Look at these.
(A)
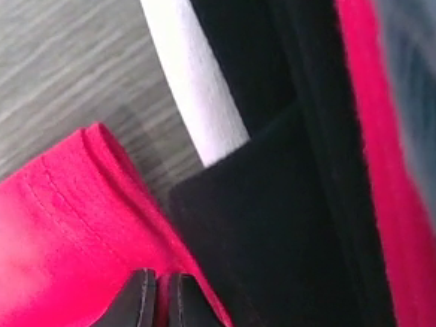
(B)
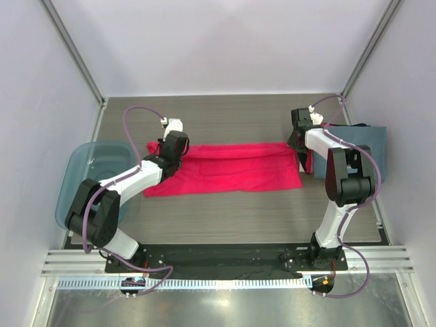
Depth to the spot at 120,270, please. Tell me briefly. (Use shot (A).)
Approximately 16.6 centimeters.
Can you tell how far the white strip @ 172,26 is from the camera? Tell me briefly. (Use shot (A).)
Depth: 10.3 centimeters.
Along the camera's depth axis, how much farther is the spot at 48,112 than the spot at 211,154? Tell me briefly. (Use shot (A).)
Approximately 5.1 centimeters.
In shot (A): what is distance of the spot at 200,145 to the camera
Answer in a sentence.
It's about 11.3 centimeters away.
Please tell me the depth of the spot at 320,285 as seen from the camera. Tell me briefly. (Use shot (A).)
Maybe 11.6 centimeters.
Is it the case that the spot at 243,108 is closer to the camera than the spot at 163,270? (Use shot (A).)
yes
